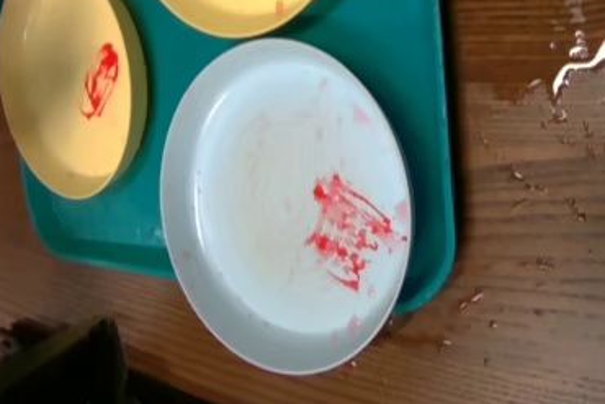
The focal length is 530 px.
Is the gripper more to the left than the yellow plate at <72, 74> is? Return a boolean.

False

Give the end-effector-frame move to the tray at <370, 22>, all three parts. Use a full sentence.

Using the gripper's own axes, the move from the fingertips to the tray at <370, 22> is 4 mm left, 15 mm up and 213 mm forward.

What is the depth gap between the gripper fingertips and the yellow plate at <72, 74>, along the approach direction only? Use a full sentence.

Looking down the gripper's axis, the fingertips are behind the yellow plate at <72, 74> by 341 mm.

